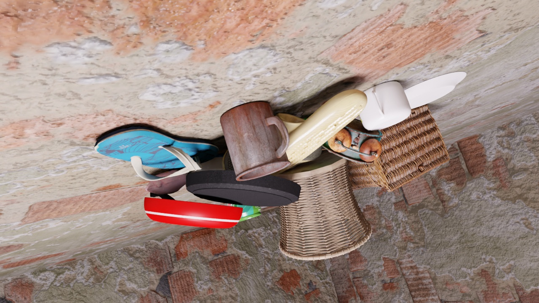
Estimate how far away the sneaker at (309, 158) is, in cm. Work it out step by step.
Edge pixels: (222, 160), (319, 155)
True size across the line of sight ≈ 21.0 cm
Apparent size = √((319 − 222)² + (160 − 155)²) = 97 px
Focal length ≈ 390 px
Depth = focal length × true size ÷ apparent size = 390 × 21.0 ÷ 97 = 84.4 cm
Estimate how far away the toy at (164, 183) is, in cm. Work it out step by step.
Edge pixels: (146, 187), (186, 178)
True size across the line of sight ≈ 9.1 cm
Apparent size = √((186 − 146)² + (187 − 178)²) = 41 px
Depth = focal length × true size ÷ apparent size = 390 × 9.1 ÷ 41 = 86.6 cm
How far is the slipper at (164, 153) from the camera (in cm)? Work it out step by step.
Edge pixels: (96, 142), (200, 168)
True size across the line of sight ≈ 18.4 cm
Apparent size = √((200 − 96)² + (168 − 142)²) = 107 px
Depth = focal length × true size ÷ apparent size = 390 × 18.4 ÷ 107 = 67.1 cm
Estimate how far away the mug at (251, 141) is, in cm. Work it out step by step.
Edge pixels: (247, 102), (267, 175)
True size across the line of sight ≈ 11.9 cm
Apparent size = √((267 − 247)² + (175 − 102)²) = 76 px
Depth = focal length × true size ÷ apparent size = 390 × 11.9 ÷ 76 = 61.1 cm
